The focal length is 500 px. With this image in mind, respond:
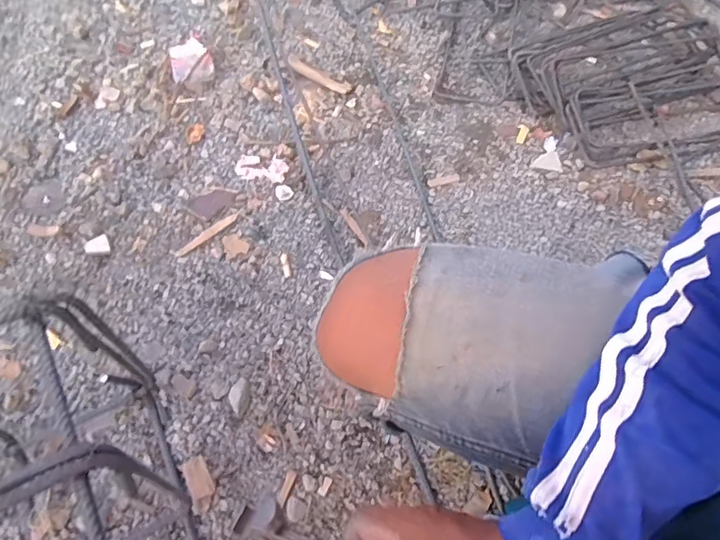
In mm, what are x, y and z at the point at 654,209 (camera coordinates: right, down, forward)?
(462, -95, 785)

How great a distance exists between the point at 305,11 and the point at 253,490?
3.041 feet

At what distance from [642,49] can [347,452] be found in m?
0.911

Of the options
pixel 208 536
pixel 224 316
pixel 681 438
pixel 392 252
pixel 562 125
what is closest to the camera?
pixel 681 438

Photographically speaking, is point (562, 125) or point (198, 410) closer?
point (198, 410)

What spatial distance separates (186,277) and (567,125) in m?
0.676

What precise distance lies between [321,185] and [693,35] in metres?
0.770

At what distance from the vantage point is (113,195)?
81.7 cm

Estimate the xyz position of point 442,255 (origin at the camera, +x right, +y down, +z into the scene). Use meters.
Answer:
(0.063, -0.011, 0.382)

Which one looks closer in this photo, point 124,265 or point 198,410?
point 198,410

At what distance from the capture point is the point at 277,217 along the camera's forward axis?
790 millimetres

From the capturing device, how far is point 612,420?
282 mm

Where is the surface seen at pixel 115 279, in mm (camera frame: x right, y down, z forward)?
(-363, 13, 742)

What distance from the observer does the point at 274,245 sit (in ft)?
2.505

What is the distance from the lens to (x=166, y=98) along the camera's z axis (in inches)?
36.44

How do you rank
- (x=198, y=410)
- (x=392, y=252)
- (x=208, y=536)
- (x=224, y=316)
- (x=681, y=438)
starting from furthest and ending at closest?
1. (x=224, y=316)
2. (x=198, y=410)
3. (x=208, y=536)
4. (x=392, y=252)
5. (x=681, y=438)

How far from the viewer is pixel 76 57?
985 millimetres

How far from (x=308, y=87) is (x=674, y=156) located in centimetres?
64.8

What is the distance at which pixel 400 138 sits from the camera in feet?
2.867

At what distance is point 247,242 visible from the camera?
2.499 ft

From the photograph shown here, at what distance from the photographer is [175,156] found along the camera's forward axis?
0.855 meters

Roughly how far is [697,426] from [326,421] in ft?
1.437

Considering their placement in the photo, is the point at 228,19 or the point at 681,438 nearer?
the point at 681,438
